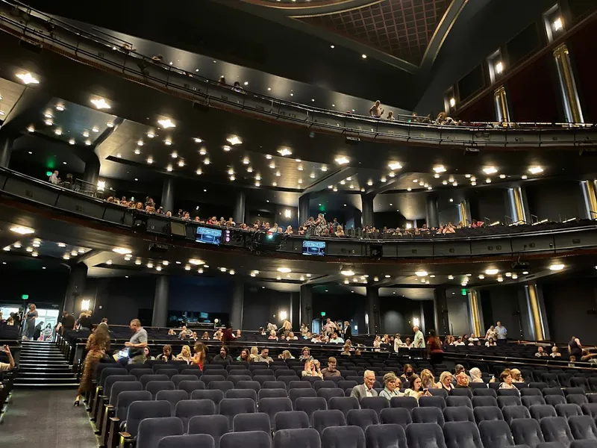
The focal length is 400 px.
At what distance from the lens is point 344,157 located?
17047 mm

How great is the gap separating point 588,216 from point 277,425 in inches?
884

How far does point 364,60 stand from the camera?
2445 centimetres

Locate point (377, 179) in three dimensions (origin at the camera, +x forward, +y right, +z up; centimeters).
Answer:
(2331, 463, 258)

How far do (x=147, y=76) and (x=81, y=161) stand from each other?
1118cm

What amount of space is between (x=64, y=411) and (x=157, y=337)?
8144 millimetres

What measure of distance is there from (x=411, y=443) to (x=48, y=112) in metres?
17.9

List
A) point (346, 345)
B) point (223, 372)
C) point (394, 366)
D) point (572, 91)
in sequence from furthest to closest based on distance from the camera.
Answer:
point (572, 91) → point (346, 345) → point (394, 366) → point (223, 372)

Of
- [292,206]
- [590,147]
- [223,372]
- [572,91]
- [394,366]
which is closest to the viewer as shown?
[223,372]

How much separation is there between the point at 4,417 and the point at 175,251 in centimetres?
1093

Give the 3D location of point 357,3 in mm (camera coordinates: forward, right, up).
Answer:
(22391, 3274, 12326)

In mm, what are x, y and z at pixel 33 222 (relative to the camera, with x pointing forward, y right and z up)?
(13539, -8966, 63)

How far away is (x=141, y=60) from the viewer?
12.4 meters

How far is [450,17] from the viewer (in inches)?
906

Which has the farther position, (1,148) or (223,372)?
(1,148)

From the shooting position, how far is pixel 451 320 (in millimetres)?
27828

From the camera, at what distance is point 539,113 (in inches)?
952

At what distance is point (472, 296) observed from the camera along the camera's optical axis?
25.9 m

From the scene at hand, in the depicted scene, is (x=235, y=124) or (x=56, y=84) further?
(x=235, y=124)

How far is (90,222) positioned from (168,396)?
1080cm

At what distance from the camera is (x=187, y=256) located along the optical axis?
17938mm

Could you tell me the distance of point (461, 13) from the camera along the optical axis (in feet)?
72.8

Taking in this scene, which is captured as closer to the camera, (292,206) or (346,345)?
(346,345)
